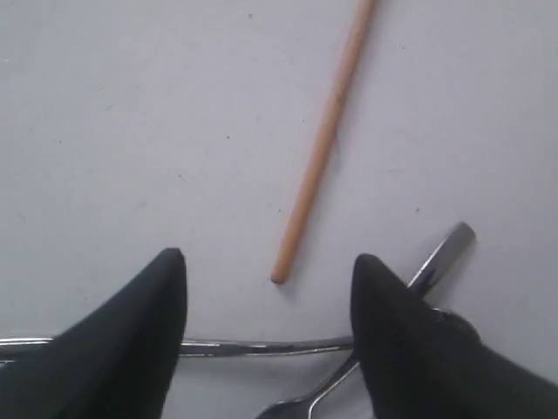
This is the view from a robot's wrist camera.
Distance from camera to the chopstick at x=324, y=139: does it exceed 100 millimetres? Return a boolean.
true
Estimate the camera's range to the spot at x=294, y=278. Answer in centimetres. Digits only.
18.6
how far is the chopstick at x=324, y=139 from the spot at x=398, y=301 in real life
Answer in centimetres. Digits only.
10.5
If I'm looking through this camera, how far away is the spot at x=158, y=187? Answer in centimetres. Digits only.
18.4
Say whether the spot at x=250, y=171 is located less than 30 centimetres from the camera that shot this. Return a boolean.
true
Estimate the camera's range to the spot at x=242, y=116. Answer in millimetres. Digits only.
187
